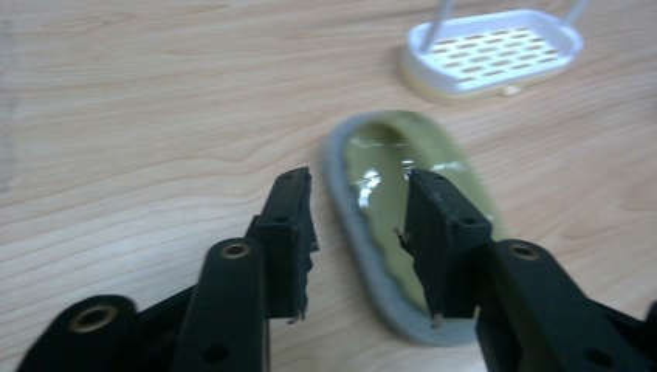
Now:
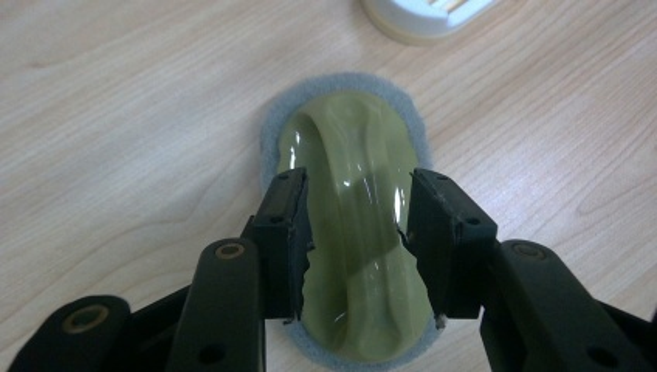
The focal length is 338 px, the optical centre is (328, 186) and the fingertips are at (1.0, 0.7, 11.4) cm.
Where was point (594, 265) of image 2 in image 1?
[584, 284]
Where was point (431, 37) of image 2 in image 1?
[445, 96]
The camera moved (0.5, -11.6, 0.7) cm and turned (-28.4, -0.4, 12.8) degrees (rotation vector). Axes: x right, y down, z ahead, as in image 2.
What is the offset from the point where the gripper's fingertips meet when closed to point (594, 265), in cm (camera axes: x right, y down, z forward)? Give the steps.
Match in image 1: (584, 284)
Lens distortion: small
Without the rotation = (584, 284) rotated by (28.4, 0.4, -12.8) degrees = (590, 52)
Parallax in y = 52 - 265 = -213 px
Pixels from centre = 52 - 186 = -134 px
Depth = (focal length * move down - pixels from centre * move ahead) / parallax = (338 * (-11.6) - (-134) * 0.7) / (-213) = (-3920.8 - (-93.8)) / (-213) = -3827 / (-213) = 18.0 cm
Right of the camera ≈ 14.3 cm
Down from the camera ≈ 4.3 cm
From the fingertips = (right, down, depth) - fingertips = (14.3, 4.3, 18.0) - (1.0, 0.7, 11.4) = (13.3, 3.6, 6.6) cm
Between the fingers? no
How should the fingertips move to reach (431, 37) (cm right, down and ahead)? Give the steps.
Match in image 1: (445, 96)
Lens distortion: small
Without the rotation = (445, 96) rotated by (28.4, 0.4, -12.8) degrees = (435, -170)
Parallax in y = -170 - 37 = -207 px
Pixels from centre = -170 - 186 = -356 px
Depth = (focal length * move down - pixels from centre * move ahead) / parallax = (338 * (-11.6) - (-356) * 0.7) / (-207) = (-3920.8 - (-249.2)) / (-207) = -3671.6 / (-207) = 17.7 cm
Right of the camera = (x - centre x) * depth / focal length = (431 - 328) * 17.7 / 338 = 5.4 cm
Down from the camera = (y - centre y) * depth / focal length = (37 - 186) * 17.7 / 338 = -7.8 cm
From the fingertips = (right, down, depth) - fingertips = (5.4, -7.8, 17.7) - (1.0, 0.7, 11.4) = (4.4, -8.5, 6.3) cm
Between the fingers? no
